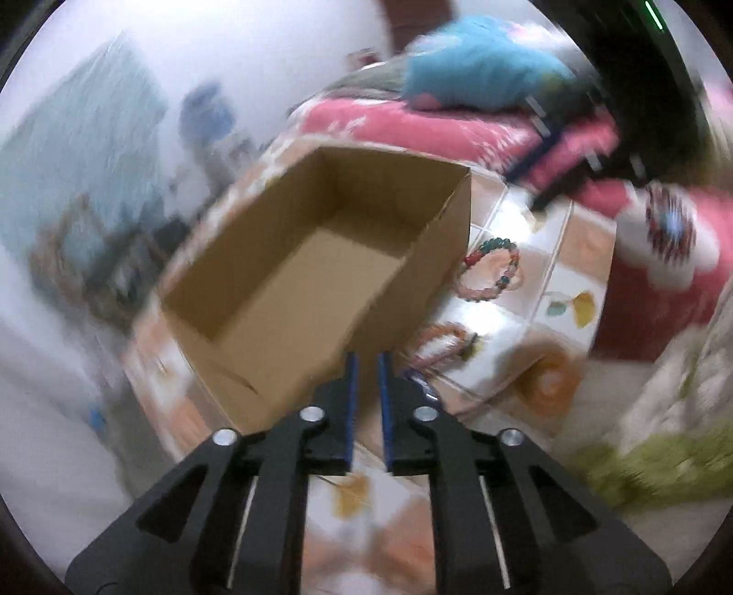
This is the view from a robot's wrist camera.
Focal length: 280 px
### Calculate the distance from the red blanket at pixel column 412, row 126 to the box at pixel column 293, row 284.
40.4 centimetres.

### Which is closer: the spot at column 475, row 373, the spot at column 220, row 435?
The spot at column 220, row 435.

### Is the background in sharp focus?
No, the background looks soft and blurry.

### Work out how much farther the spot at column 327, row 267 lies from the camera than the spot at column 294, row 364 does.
6.7 centimetres.

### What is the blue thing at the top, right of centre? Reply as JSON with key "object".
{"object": "pillow or bundled fabric"}

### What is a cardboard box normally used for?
It is normally used for storing or carrying things.

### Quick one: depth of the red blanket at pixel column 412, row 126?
50.0 centimetres.

